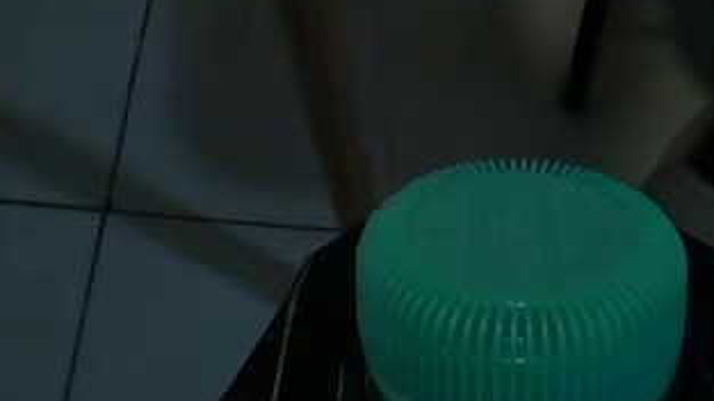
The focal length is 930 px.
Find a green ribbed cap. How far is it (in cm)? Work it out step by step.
Position in the image: (523, 283)
Endpoints: (359, 317), (683, 317)
Size in the image = 683 - 359 = 324 px
Physical size: about 2.4 cm
Distance = focal length * physical size / size in the image = 930 * 2.4 / 324 = 6.9 cm
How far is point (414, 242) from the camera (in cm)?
7.3
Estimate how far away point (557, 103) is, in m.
0.778
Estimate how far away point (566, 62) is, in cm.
79.5
